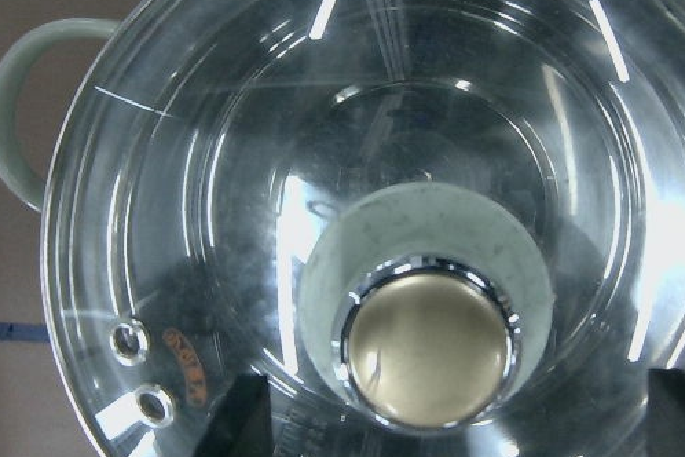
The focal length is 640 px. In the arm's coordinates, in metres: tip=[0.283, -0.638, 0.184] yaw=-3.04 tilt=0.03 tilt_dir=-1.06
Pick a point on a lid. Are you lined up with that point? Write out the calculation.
Lid: pixel (504, 165)
Spot straight below the gripper: (455, 390)
Error right in the image ≈ 0.030 m
Error up in the image ≈ 0.046 m
Image right, in the arm's axes = (cos(yaw), sin(yaw)) = (cos(-3.04), sin(-3.04)) = (-0.995, -0.101)
Image up, in the arm's axes = (-sin(yaw), cos(yaw)) = (0.101, -0.995)
Move = error right × image right + error up × image up = 0.030 × (-0.995, -0.101) + 0.046 × (0.101, -0.995) = (-0.025, -0.049) m
Target = tip + move = (0.283, -0.638) + (-0.025, -0.049) = (0.258, -0.687) m
Length of the move = √((-0.025)² + (-0.049)²) = 0.055 m
Lined up (within 0.02 m)? 0.055 ≥ 0.02, so no
